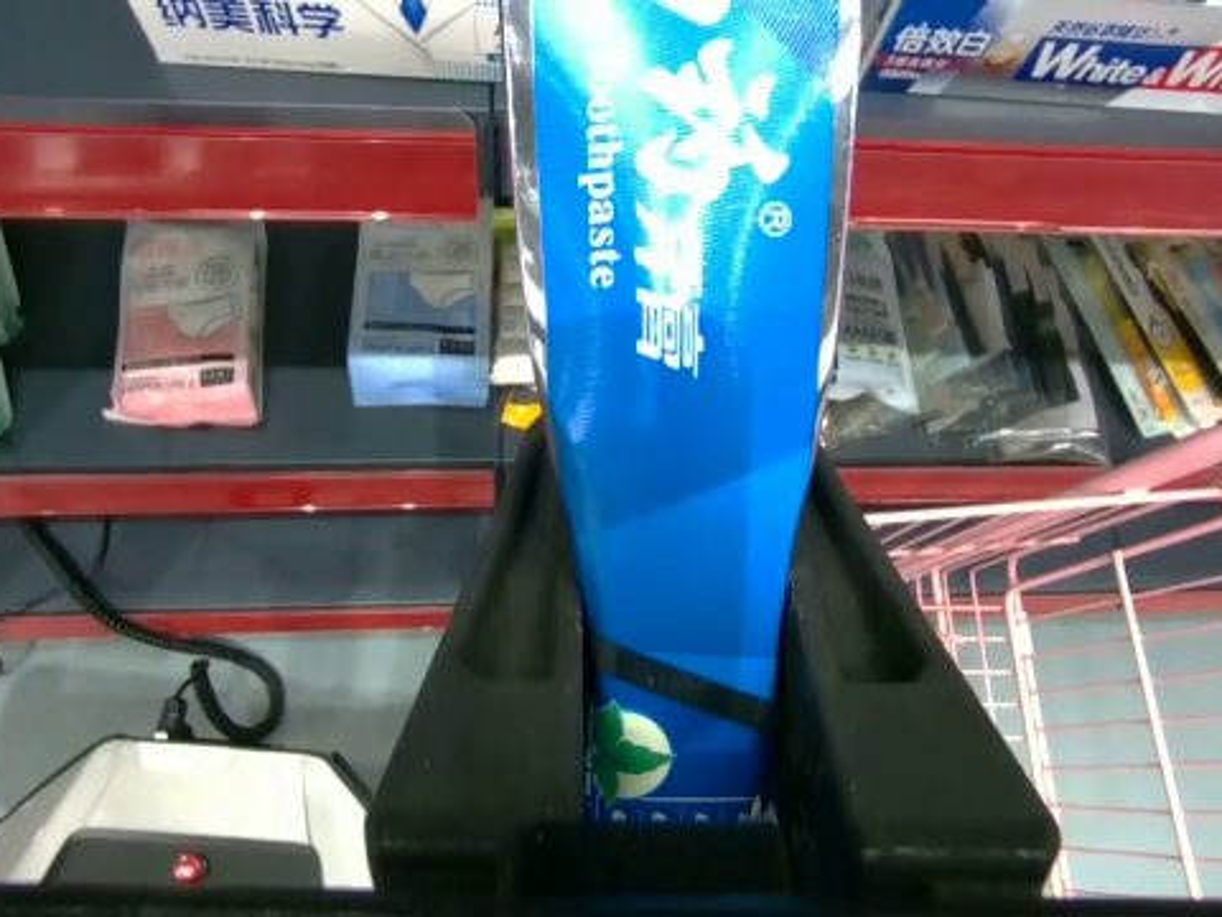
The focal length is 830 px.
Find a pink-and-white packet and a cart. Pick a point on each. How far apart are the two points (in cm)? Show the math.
Pink-and-white packet: at (192, 266), depth ~ 72.0 cm
Cart: at (1131, 739), depth ~ 118.6 cm
Gap in the image plane ~ 125.7 cm
Depth gap = 118.6 - 72.0 = 46.6 cm
Total distance = sqrt(gap in the image plane**2 + depth gap**2) = sqrt(125.7**2 + 46.6**2) = 134.1 cm
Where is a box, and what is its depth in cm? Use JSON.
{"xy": [428, 39], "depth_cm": 31.9}
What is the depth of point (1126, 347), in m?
0.778
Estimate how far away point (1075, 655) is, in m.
1.212
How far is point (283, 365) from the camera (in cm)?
73.2
